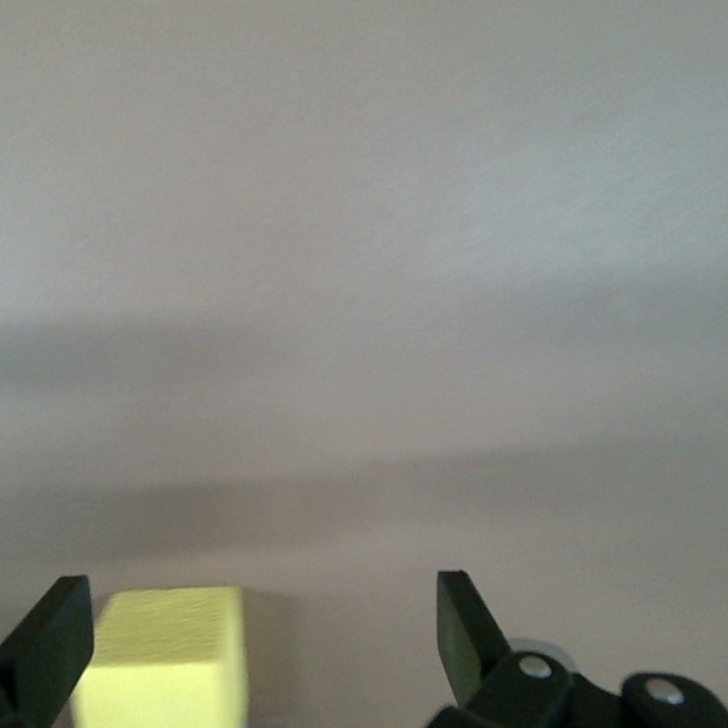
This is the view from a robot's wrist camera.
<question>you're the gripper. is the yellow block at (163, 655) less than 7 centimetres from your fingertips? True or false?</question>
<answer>false</answer>
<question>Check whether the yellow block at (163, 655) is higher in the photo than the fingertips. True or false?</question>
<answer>false</answer>
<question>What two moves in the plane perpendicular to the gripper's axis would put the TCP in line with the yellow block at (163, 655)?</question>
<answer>left 4.6 centimetres and down 6.4 centimetres</answer>
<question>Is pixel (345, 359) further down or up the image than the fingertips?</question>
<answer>up</answer>
